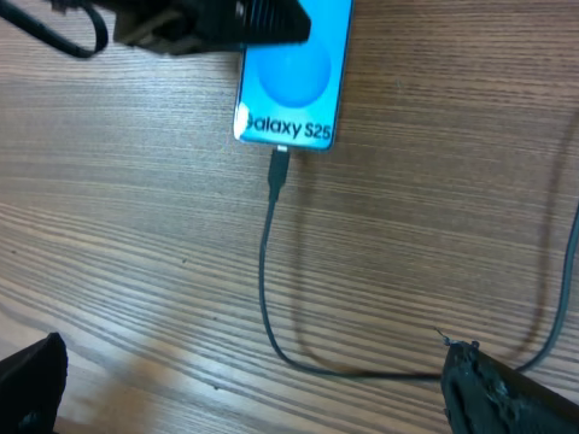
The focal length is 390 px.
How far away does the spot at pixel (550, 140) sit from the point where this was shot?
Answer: 0.245 m
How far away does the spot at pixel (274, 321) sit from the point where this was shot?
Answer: 0.305 m
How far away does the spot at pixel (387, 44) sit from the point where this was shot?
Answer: 0.263 m
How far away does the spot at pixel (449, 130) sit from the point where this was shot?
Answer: 0.259 m
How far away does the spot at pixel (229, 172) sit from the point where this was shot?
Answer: 0.303 m
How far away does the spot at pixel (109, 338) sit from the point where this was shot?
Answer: 0.353 m
